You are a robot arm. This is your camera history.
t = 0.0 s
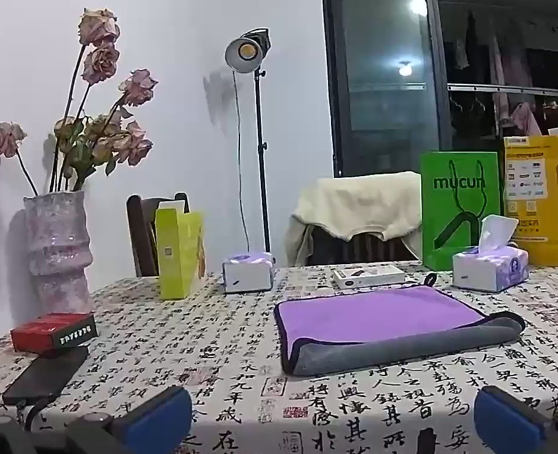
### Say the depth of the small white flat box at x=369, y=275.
approximately 87.2 cm

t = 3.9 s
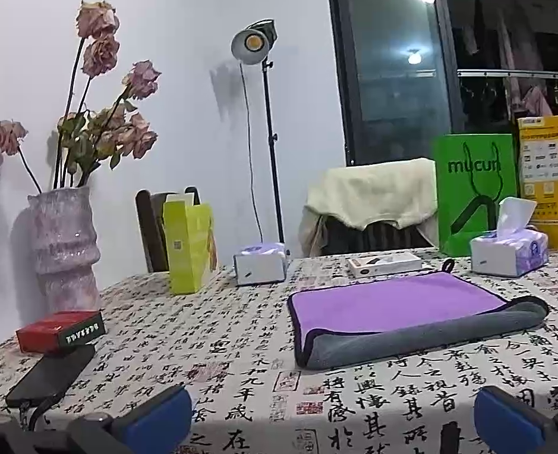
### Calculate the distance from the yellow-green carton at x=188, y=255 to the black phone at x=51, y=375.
approximately 42.8 cm

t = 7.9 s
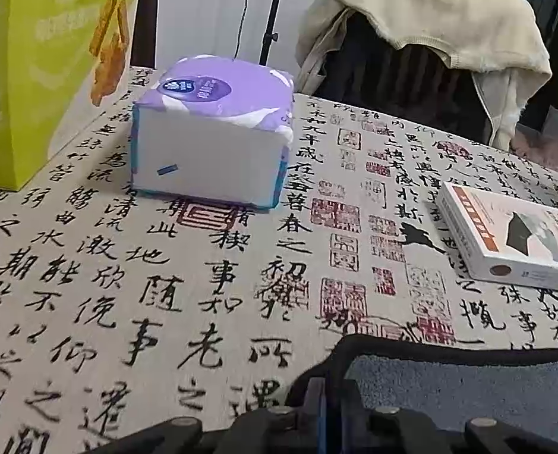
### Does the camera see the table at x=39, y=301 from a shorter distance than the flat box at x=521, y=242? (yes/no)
yes

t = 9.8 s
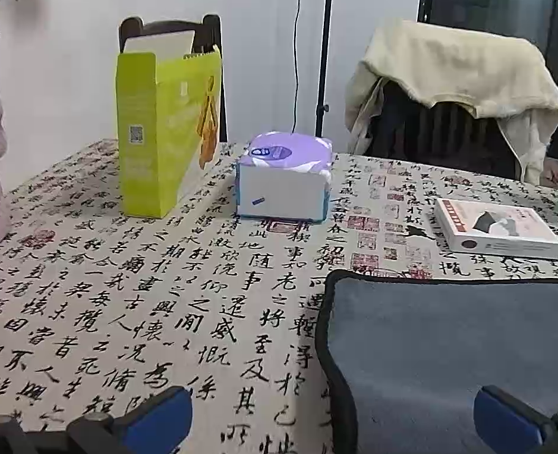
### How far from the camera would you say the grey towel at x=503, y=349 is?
approximately 27.6 cm

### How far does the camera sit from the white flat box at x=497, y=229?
approximately 43.5 cm

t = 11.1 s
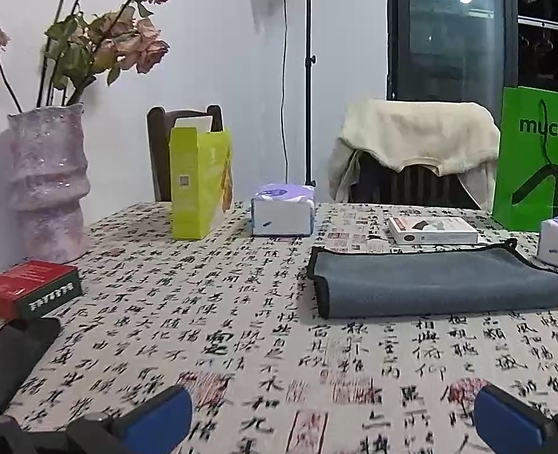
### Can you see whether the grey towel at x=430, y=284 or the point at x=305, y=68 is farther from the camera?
the point at x=305, y=68

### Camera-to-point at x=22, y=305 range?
approximately 43.4 cm

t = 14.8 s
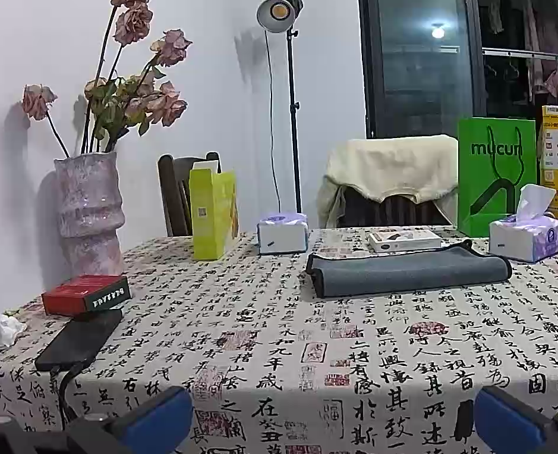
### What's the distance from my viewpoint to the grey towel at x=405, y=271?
approximately 60.3 cm

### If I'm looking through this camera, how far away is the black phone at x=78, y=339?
approximately 49.2 cm

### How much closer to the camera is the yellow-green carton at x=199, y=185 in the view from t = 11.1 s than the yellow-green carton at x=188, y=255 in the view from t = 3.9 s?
15.4 cm

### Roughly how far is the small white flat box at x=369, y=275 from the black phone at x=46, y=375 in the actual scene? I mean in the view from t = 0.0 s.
approximately 62.6 cm

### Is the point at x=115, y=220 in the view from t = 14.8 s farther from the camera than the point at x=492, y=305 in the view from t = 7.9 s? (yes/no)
yes

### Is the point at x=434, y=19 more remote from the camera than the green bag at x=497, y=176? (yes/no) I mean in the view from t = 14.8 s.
yes

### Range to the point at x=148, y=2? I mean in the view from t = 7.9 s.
approximately 88.7 cm

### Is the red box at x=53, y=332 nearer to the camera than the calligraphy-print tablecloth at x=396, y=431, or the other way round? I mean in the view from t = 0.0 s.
the calligraphy-print tablecloth

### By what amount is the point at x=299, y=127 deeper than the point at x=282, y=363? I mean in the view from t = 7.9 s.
approximately 23.7 cm

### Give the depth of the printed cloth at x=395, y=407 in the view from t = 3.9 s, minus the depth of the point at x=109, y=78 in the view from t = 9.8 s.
-47.2 cm

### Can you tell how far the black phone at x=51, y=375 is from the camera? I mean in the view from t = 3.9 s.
approximately 45.7 cm

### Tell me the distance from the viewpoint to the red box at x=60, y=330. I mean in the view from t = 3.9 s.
approximately 56.4 cm

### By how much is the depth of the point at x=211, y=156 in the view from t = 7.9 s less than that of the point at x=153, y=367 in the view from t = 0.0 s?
24.4 cm

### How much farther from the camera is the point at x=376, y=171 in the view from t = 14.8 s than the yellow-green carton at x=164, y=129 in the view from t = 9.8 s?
133.5 cm

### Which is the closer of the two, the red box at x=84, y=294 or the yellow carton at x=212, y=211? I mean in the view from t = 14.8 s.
the red box

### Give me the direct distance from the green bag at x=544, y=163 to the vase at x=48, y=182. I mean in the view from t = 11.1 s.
approximately 83.5 cm

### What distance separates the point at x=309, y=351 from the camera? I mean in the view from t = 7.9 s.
approximately 20.3 cm

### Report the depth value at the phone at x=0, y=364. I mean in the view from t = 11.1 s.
approximately 34.2 cm

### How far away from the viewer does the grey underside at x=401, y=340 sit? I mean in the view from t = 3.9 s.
approximately 43.8 cm

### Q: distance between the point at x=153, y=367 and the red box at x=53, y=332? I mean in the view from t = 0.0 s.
approximately 18.7 cm

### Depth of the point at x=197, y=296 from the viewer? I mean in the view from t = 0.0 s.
approximately 91.3 cm

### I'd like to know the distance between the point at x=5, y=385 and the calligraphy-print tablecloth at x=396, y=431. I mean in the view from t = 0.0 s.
approximately 47.1 cm

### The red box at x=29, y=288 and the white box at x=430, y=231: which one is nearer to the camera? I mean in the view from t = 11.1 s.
the red box

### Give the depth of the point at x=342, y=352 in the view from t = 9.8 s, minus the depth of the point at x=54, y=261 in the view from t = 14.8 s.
-53.5 cm

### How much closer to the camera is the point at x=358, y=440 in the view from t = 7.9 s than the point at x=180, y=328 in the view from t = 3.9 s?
54.8 cm

